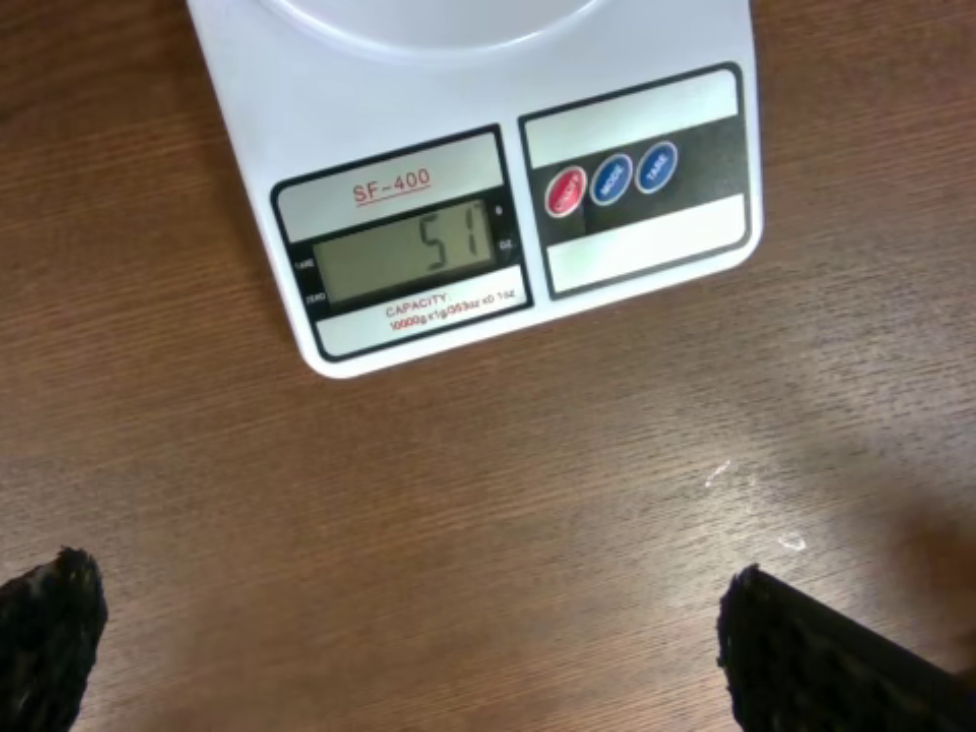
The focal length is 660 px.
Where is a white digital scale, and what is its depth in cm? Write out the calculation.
Position in the image: (497, 149)
Edges: (247, 189), (761, 189)
Size in pixels = 761 - 247 = 514 px
True size ≈ 15.6 cm
Distance = focal length · true size / size in pixels = 660 · 15.6 / 514 = 20.0 cm
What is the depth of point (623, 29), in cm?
18.4
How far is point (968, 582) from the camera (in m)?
0.267
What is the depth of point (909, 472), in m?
0.253
